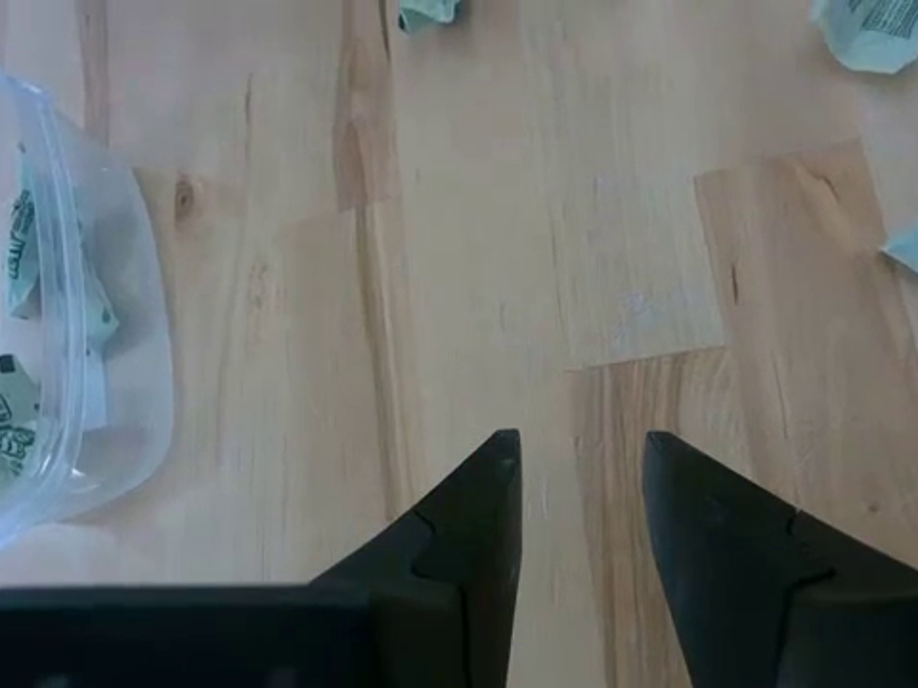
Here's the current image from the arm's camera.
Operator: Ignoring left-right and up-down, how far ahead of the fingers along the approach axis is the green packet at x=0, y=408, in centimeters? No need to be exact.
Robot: 9
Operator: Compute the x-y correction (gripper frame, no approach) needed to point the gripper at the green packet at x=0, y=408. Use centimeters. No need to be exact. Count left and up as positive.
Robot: +19, -3
